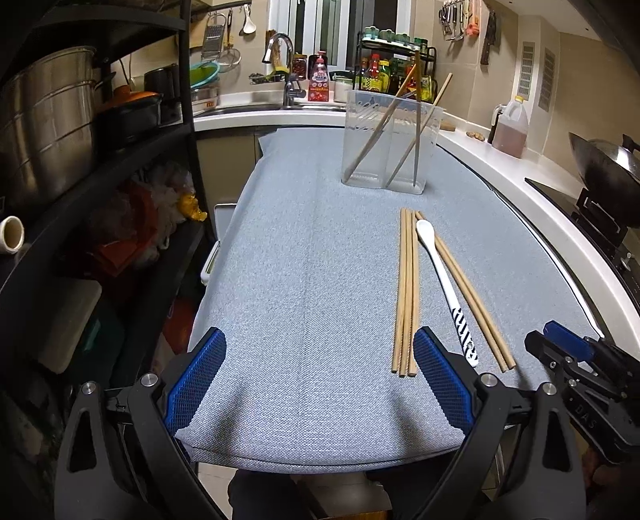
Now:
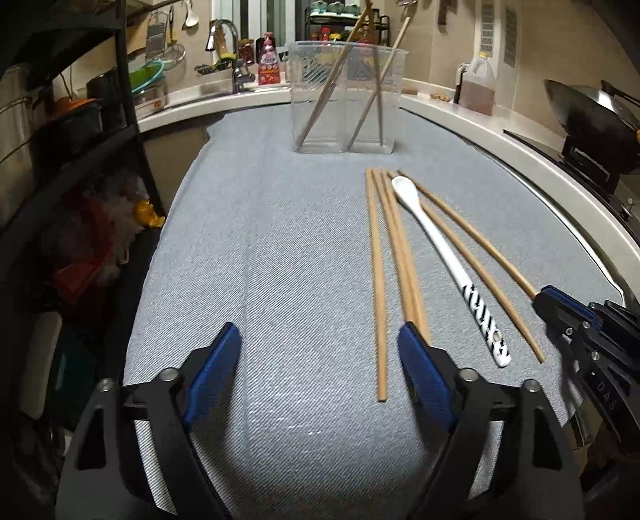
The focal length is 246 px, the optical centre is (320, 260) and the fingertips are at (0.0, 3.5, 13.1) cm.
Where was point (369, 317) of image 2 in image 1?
[385, 318]
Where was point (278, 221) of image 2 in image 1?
[328, 243]
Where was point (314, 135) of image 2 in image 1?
[359, 169]
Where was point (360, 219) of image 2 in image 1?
[388, 250]
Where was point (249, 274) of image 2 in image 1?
[308, 278]
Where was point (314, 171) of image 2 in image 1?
[357, 203]
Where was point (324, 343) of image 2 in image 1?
[354, 330]
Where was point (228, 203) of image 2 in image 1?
[289, 222]
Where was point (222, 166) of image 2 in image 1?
[280, 185]
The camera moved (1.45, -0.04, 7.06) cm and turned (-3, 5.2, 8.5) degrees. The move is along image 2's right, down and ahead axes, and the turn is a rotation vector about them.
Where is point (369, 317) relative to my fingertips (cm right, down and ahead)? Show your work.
Same point in image 1: (385, 318)
Lens distortion: too large to triangulate
Estimated depth ≈ 13.0 cm
Right of the camera = (x - centre x) · depth / focal length = (369 - 320) · 13.0 / 246 = 2.6 cm
Down from the camera = (y - centre y) · depth / focal length = (317 - 260) · 13.0 / 246 = 3.0 cm
Offset = (right, down, depth) - fingertips = (2.6, 3.0, 13.0) - (0.0, 3.5, 13.1) = (2.6, -0.5, -0.1) cm
Is that point where the fingertips would close? maybe
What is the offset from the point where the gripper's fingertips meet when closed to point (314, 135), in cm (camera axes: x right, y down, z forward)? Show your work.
Same point in image 1: (359, 169)
Lens distortion: too large to triangulate
Estimated depth ≈ 29.6 cm
Right of the camera ≈ -0.9 cm
Down from the camera ≈ -16.5 cm
Offset = (right, down, depth) - fingertips = (-0.9, -16.5, 29.6) - (0.0, 3.5, 13.1) = (-0.9, -20.0, 16.5) cm
Is that point where the fingertips would close? no
